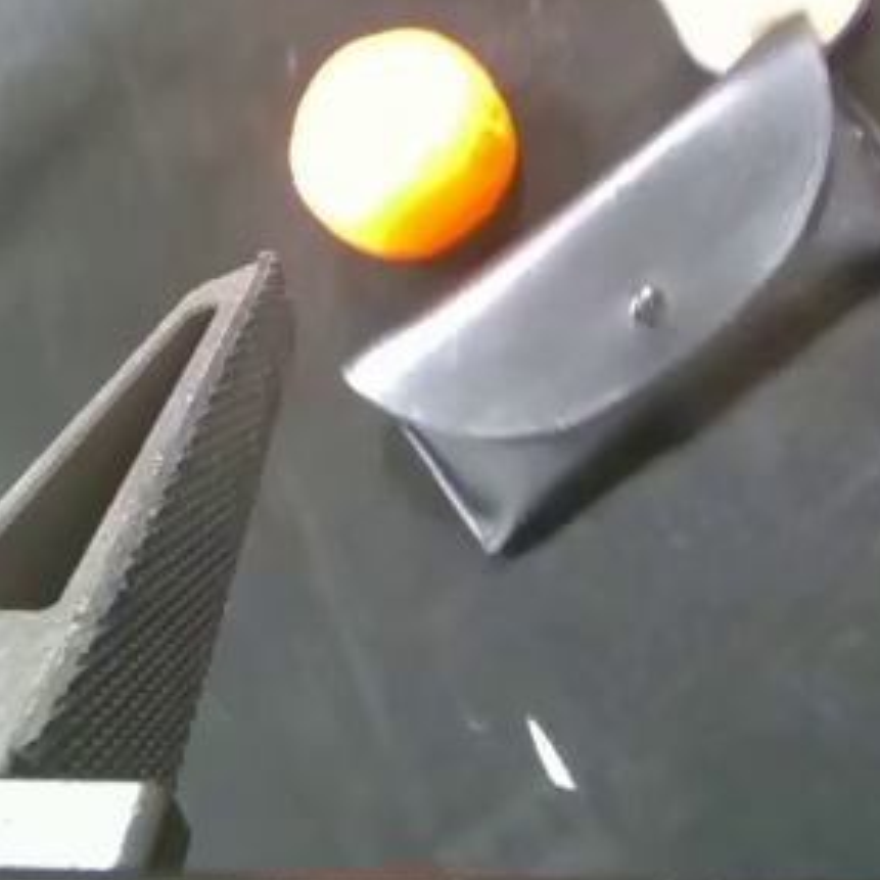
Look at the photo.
If you cut out the orange @ <406, 139> and the black pouch and pasted them in a row reversing their left-to-right order, which would be leftmost, the orange @ <406, 139> or the black pouch?
Answer:
the black pouch
After mirroring the image left-to-right, would the orange @ <406, 139> sit to the left or right of the black pouch?
Answer:
right
